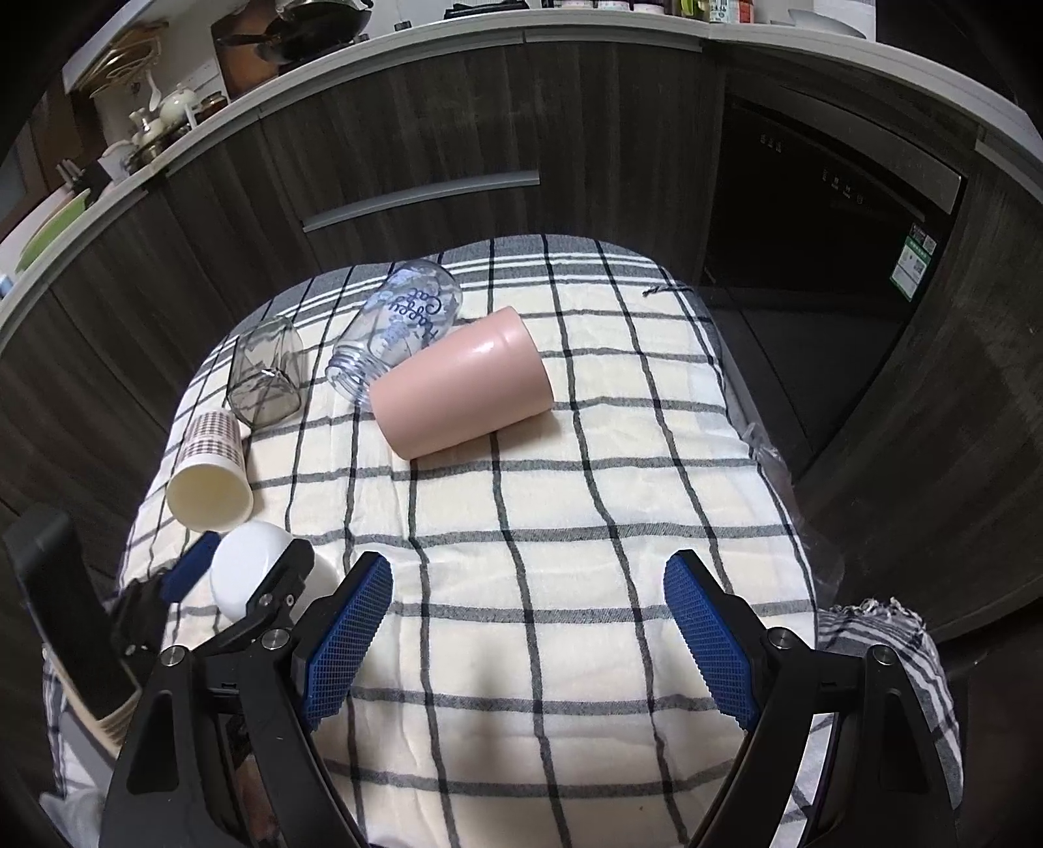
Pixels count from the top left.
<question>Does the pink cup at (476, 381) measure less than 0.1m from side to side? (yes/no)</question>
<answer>Yes.</answer>
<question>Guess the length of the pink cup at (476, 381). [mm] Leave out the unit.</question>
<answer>106</answer>
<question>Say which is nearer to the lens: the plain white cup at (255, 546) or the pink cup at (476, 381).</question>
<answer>plain white cup</answer>
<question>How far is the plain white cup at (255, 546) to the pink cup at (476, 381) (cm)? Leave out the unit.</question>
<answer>15.9</answer>
